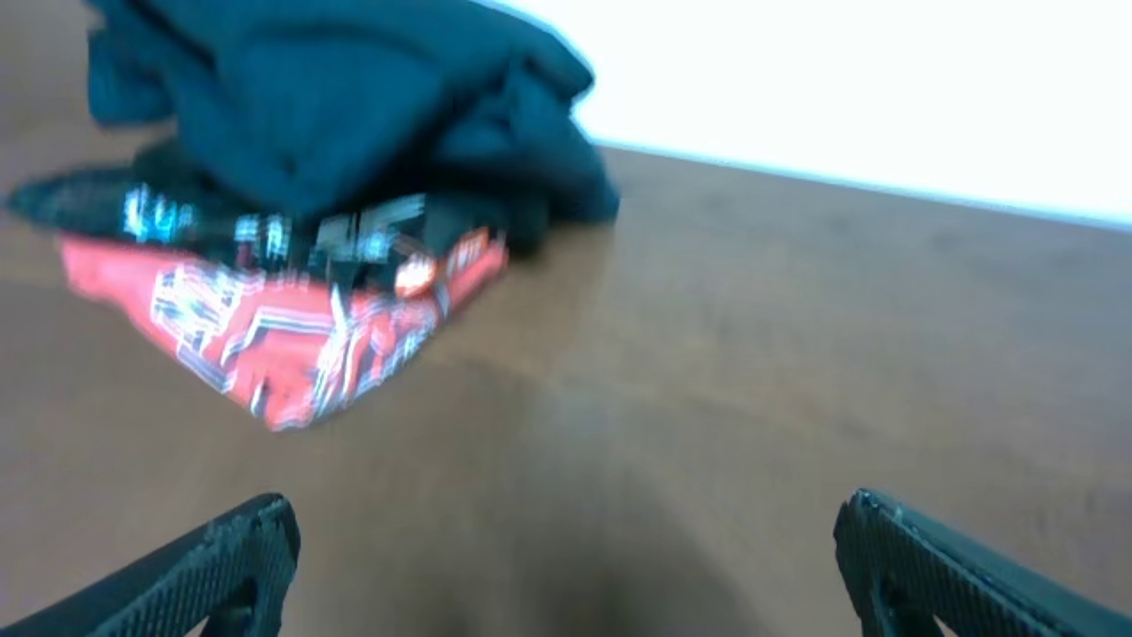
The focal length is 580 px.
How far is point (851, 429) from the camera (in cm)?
32.8
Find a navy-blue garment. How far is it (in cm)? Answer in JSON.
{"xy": [331, 96], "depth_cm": 25.8}
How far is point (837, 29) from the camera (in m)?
0.504
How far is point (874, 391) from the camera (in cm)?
35.2
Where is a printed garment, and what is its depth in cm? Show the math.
Location: (292, 345)
Opposite edges: (281, 429), (283, 275)
Size in the image = √((283 - 281)² + (429 - 275)²) = 154 px
Physical size ≈ 8.4 cm
Distance from the camera = focal length · physical size / size in the image = 580 · 8.4 / 154 = 31.6 cm
